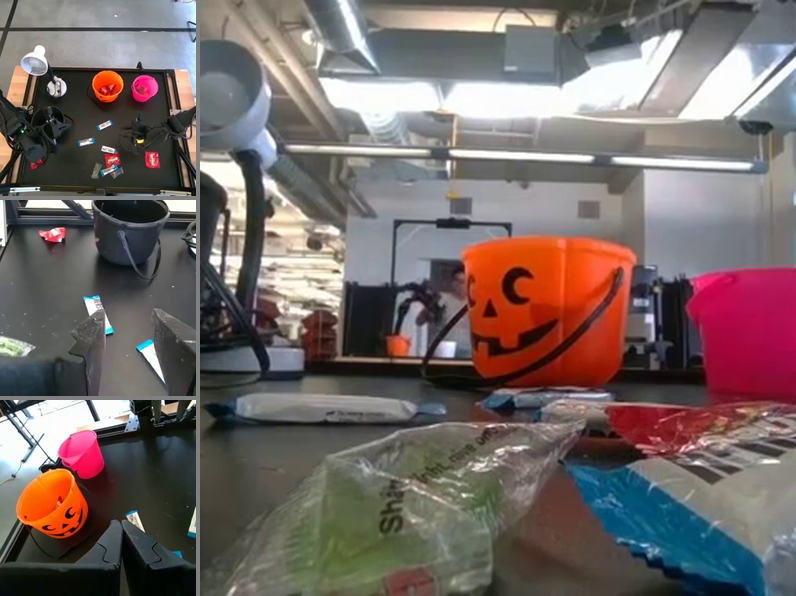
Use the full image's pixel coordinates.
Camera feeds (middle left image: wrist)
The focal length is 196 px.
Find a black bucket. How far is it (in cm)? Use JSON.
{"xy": [130, 225], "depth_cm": 37.4}
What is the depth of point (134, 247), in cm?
41.8
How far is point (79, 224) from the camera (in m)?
0.60
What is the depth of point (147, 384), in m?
0.31
